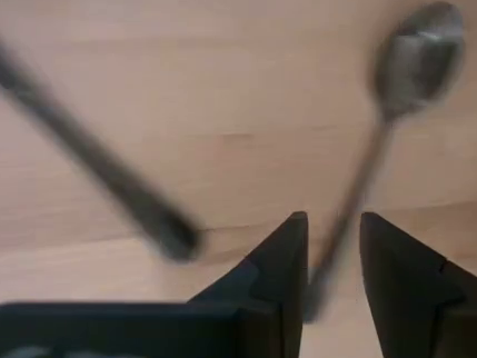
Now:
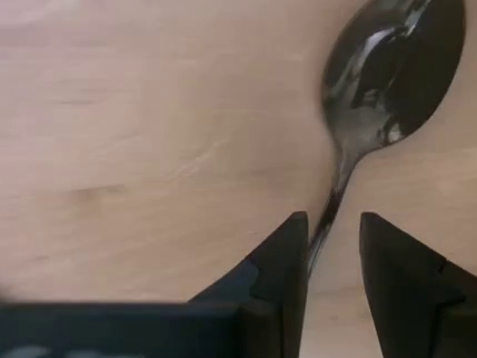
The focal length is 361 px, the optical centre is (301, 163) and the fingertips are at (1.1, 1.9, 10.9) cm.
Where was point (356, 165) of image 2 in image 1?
[395, 125]
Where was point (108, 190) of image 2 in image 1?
[241, 136]
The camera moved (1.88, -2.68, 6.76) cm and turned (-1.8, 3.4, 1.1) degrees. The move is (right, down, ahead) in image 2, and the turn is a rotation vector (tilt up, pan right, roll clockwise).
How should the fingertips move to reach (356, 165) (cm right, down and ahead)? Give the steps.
Same point in image 1: (395, 125)
Lens distortion: small
Without the rotation = (395, 125) rotated by (1.8, -3.4, -1.1) degrees = (372, 113)
Parallax in y = 113 - 165 = -52 px
Pixels from centre = 113 - 163 = -50 px
Depth = (focal length · move down - pixels from centre · move ahead) / parallax = (361 · (-2.68) - (-50) · 6.76) / (-52) = (-967.48 - (-338)) / (-52) = -629.48 / (-52) = 12.1 cm
Right of the camera = (x - centre x) · depth / focal length = (356 - 301) · 12.1 / 361 = 1.8 cm
Down from the camera = (y - centre y) · depth / focal length = (165 - 163) · 12.1 / 361 = 0.1 cm
Offset = (right, down, depth) - fingertips = (1.8, 0.1, 12.1) - (1.1, 1.9, 10.9) = (0.7, -1.8, 1.2) cm
Would the fingertips close on that exact spot? no
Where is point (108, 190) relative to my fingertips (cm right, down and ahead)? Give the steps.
Same point in image 1: (241, 136)
Lens distortion: small
Without the rotation = (241, 136) rotated by (1.8, -3.4, -1.1) degrees = (218, 126)
Parallax in x = 218 - 108 = 110 px
Pixels from centre = 218 - 301 = -83 px
Depth = (focal length · move right - pixels from centre · move ahead) / parallax = (361 · 1.88 - (-83) · 6.76) / 110 = (678.68 - (-561.08)) / 110 = 1239.76 / 110 = 11.3 cm
Right of the camera = (x - centre x) · depth / focal length = (108 - 301) · 11.3 / 361 = -6.0 cm
Down from the camera = (y - centre y) · depth / focal length = (190 - 163) · 11.3 / 361 = 0.8 cm
Offset = (right, down, depth) - fingertips = (-6.0, 0.8, 11.3) - (1.1, 1.9, 10.9) = (-7.1, -1.1, 0.4) cm
Would the fingertips close on that exact spot? no
